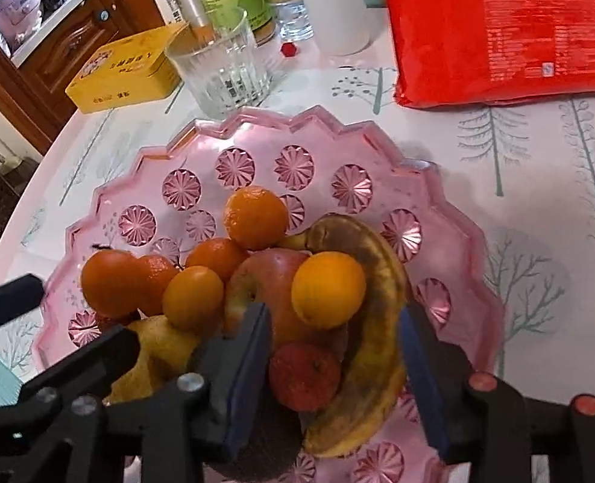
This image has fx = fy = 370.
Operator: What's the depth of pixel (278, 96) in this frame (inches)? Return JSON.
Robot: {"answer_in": 13.4}
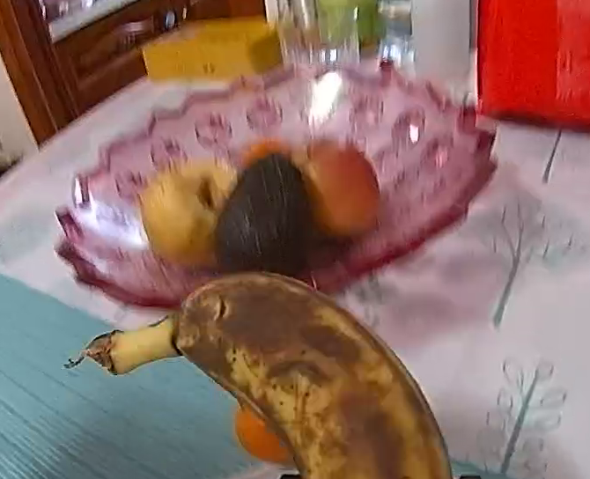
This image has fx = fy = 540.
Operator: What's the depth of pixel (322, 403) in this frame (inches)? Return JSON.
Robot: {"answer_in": 4.2}
